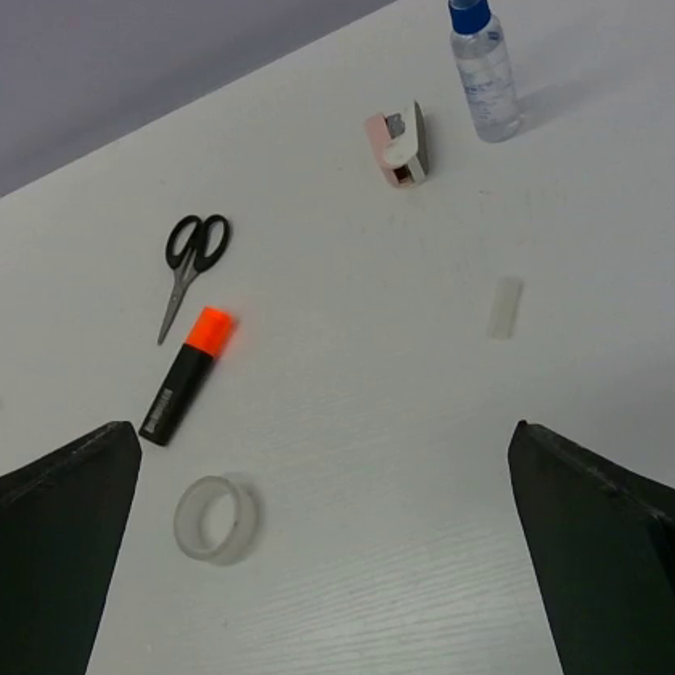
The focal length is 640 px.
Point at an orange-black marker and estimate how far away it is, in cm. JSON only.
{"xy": [204, 343], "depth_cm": 45.1}
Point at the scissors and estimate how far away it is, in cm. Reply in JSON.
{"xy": [193, 261], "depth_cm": 51.0}
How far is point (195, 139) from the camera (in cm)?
58.2
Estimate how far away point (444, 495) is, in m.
0.351
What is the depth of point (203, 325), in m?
0.457
